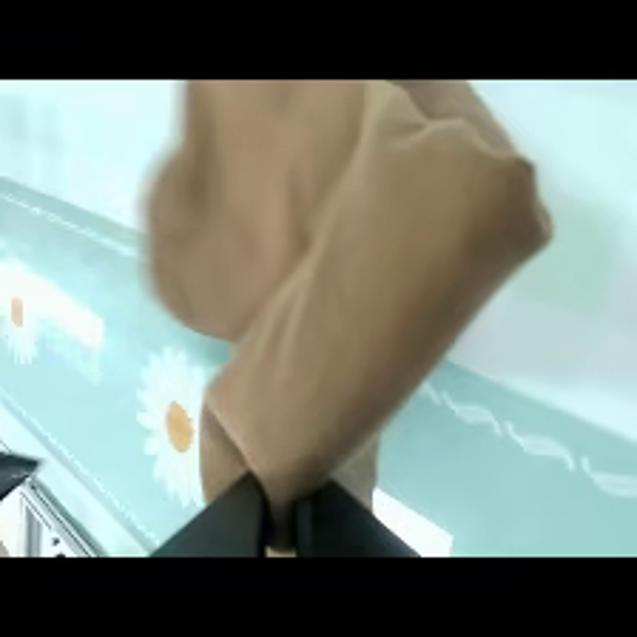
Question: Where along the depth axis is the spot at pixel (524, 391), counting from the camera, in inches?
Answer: 11.4

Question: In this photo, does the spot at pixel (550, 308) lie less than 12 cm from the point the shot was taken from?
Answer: no

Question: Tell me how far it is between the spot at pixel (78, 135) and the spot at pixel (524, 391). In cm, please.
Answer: 44.3

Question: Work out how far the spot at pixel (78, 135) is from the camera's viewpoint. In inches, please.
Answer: 22.2

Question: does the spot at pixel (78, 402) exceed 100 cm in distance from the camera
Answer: no

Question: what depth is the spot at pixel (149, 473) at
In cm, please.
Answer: 56.1

